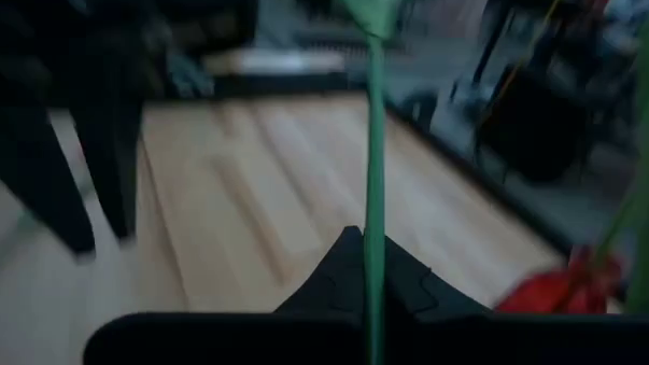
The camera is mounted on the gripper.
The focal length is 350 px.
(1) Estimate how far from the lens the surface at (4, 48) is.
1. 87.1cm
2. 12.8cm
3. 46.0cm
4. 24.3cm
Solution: 2. 12.8cm
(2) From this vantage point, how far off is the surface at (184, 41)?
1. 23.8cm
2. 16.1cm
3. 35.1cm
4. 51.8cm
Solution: 2. 16.1cm
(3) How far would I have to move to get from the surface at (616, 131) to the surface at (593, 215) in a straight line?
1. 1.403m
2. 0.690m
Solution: 2. 0.690m
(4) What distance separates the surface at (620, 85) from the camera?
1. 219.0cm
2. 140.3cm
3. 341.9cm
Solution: 1. 219.0cm
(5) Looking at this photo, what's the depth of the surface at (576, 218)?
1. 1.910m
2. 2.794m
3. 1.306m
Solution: 1. 1.910m
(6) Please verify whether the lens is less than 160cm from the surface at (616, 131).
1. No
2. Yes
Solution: 1. No
